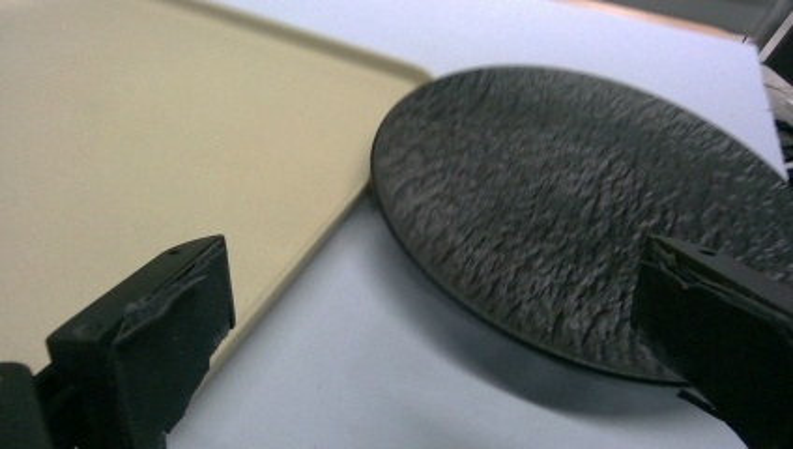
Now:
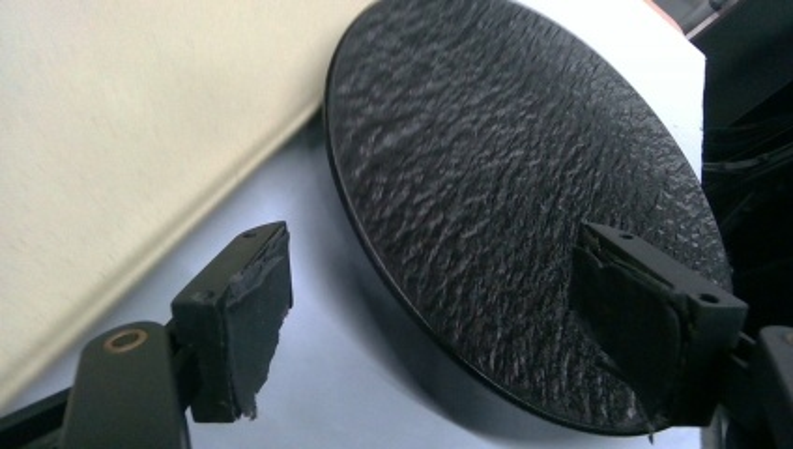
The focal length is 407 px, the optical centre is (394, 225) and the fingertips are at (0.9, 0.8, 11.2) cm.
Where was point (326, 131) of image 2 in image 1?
[375, 192]
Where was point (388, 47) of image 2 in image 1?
[416, 126]
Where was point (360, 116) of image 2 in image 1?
[402, 176]
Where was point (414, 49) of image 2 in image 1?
[438, 122]
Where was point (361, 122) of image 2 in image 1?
[404, 180]
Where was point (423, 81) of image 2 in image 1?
[450, 142]
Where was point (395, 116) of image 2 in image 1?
[430, 172]
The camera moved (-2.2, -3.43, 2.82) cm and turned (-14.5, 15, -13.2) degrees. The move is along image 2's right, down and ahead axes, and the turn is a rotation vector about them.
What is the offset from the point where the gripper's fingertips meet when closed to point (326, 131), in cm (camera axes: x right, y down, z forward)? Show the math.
Same point in image 1: (375, 192)
Lens distortion: small
Without the rotation = (375, 192) rotated by (14.5, -15, 13.2) degrees = (282, 63)
Parallax in y = 63 - 131 = -68 px
Pixels from centre = 63 - 225 = -162 px
Depth = (focal length * move down - pixels from centre * move ahead) / parallax = (407 * (-3.43) - (-162) * 2.82) / (-68) = (-1396.01 - (-456.84)) / (-68) = -939.17 / (-68) = 13.8 cm
Right of the camera = (x - centre x) * depth / focal length = (326 - 394) * 13.8 / 407 = -2.3 cm
Down from the camera = (y - centre y) * depth / focal length = (131 - 225) * 13.8 / 407 = -3.2 cm
From the fingertips = (right, down, depth) - fingertips = (-2.3, -3.2, 13.8) - (0.9, 0.8, 11.2) = (-3.2, -4.0, 2.6) cm
If I closed now, would that point be between the fingertips? no
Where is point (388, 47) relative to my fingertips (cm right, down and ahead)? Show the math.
Same point in image 1: (416, 126)
Lens distortion: small
Without the rotation = (416, 126) rotated by (14.5, -15, 13.2) degrees = (343, 1)
Parallax in y = 1 - 47 = -46 px
Pixels from centre = 1 - 225 = -224 px
Depth = (focal length * move down - pixels from centre * move ahead) / parallax = (407 * (-3.43) - (-224) * 2.82) / (-46) = (-1396.01 - (-631.68)) / (-46) = -764.33 / (-46) = 16.6 cm
Right of the camera = (x - centre x) * depth / focal length = (388 - 394) * 16.6 / 407 = -0.2 cm
Down from the camera = (y - centre y) * depth / focal length = (47 - 225) * 16.6 / 407 = -7.3 cm
From the fingertips = (right, down, depth) - fingertips = (-0.2, -7.3, 16.6) - (0.9, 0.8, 11.2) = (-1.1, -8.1, 5.4) cm
If I closed now, would that point be between the fingertips? no
